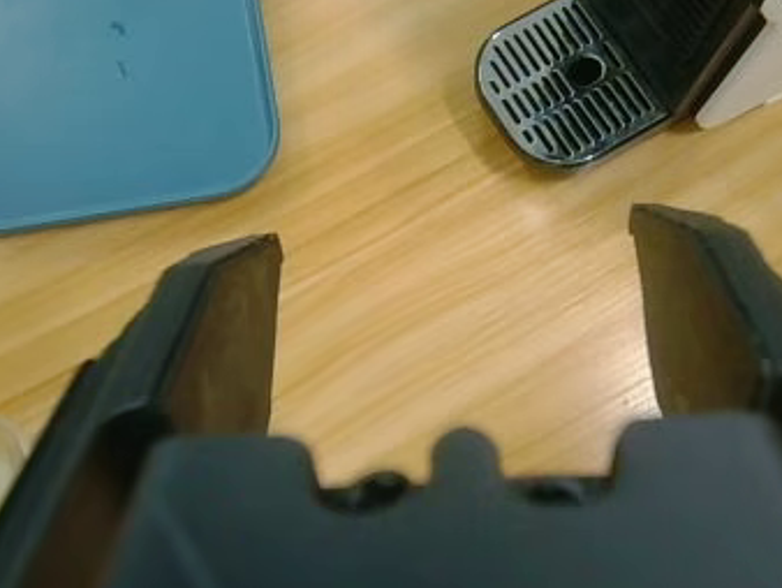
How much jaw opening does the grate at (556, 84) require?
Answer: 6.9 cm
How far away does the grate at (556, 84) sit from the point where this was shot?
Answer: 33.9 cm
